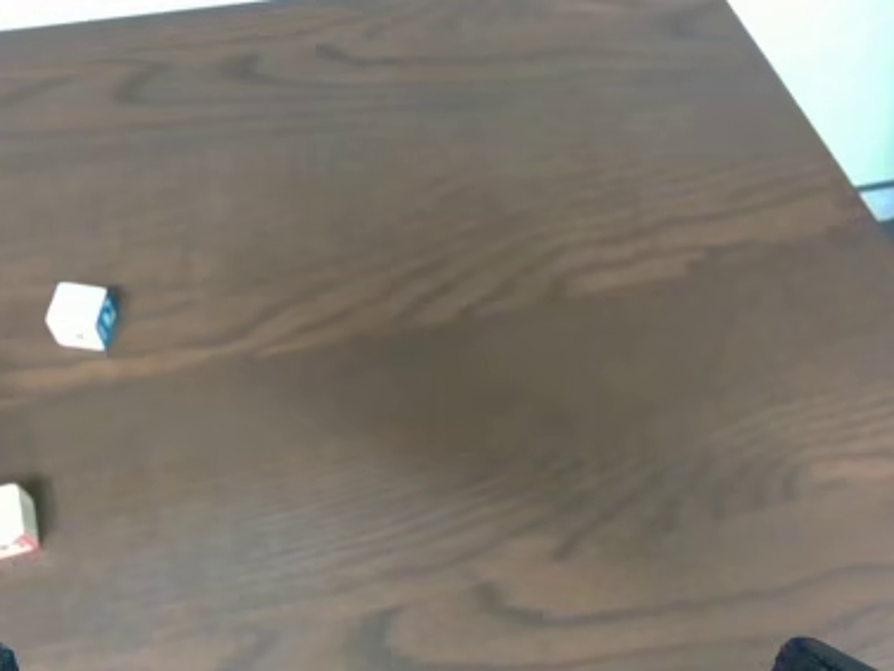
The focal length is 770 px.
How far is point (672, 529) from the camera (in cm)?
47.8
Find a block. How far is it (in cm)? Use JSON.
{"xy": [84, 307], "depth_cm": 48.1}
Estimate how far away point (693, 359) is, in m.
0.533
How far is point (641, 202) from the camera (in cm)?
59.2
